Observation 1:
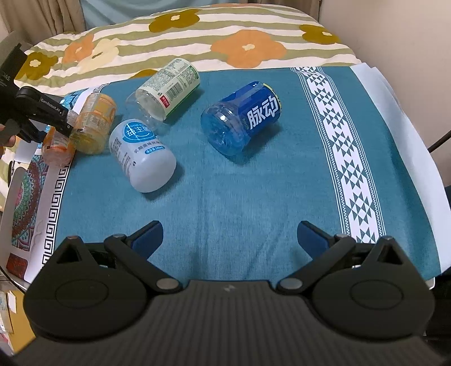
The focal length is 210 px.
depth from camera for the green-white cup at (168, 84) 10.3 inches
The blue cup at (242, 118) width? 2.3 inches
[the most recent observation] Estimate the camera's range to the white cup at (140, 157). 7.9 inches
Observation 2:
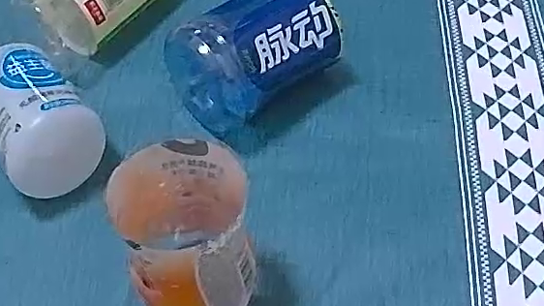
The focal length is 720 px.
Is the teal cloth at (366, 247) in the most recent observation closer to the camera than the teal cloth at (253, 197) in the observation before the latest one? no
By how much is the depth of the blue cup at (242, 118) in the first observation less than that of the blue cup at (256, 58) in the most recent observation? 6.2 inches
